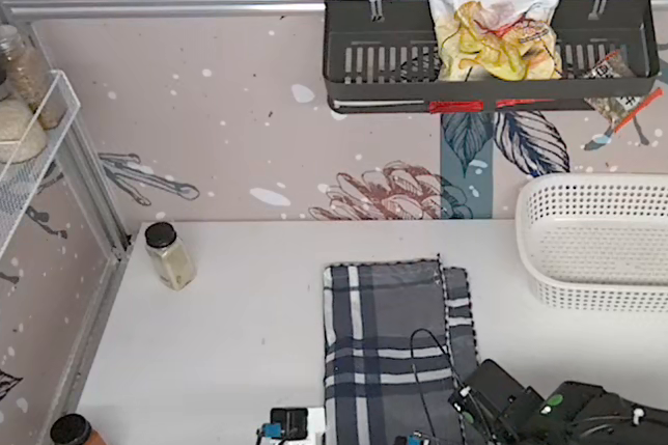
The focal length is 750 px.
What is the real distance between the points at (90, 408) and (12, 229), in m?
0.338
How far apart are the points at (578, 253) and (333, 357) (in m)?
0.426
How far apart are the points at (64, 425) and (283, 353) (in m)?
0.299
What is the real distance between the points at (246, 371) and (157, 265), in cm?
22.3
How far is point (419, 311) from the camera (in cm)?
112.9
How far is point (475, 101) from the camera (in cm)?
92.1
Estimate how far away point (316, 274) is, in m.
1.178
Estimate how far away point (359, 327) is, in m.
1.098
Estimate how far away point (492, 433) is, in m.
0.747
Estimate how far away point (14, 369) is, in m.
1.006
